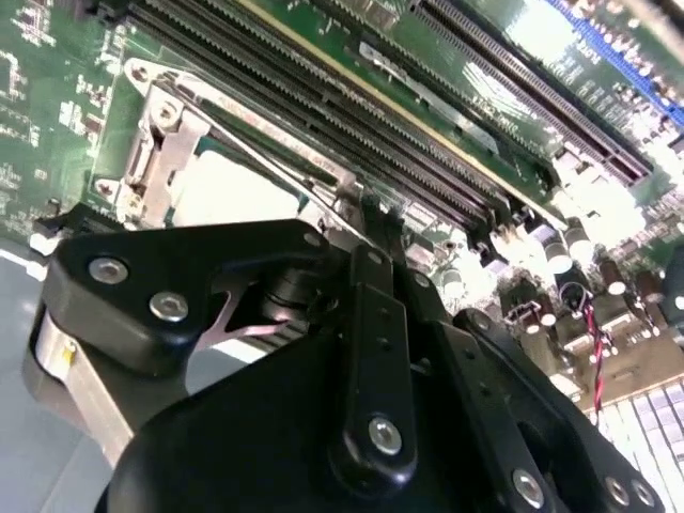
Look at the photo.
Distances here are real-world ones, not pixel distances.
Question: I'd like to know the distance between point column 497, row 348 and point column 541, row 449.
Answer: Around 1.0 inches

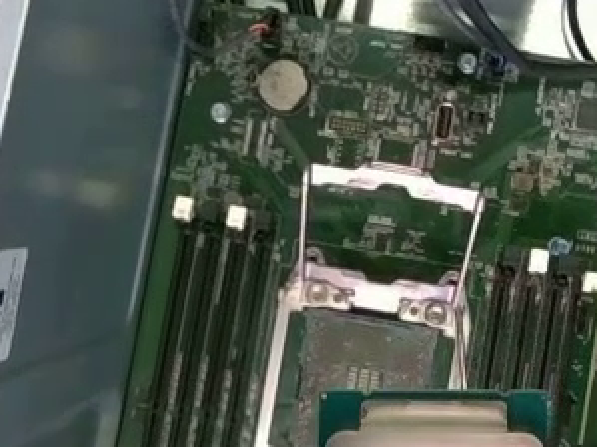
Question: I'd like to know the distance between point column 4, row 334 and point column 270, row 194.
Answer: Around 4.9 inches

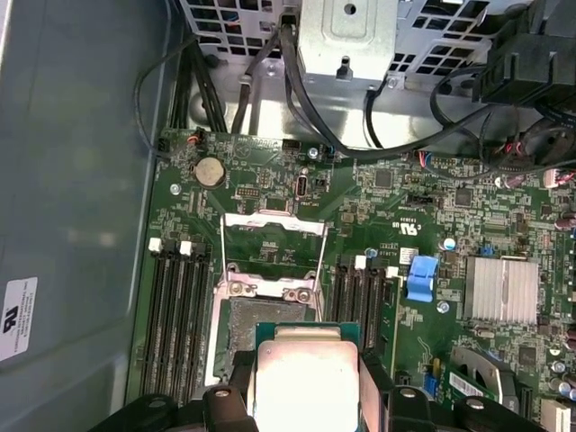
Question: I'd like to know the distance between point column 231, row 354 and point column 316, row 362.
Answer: Around 4.4 inches

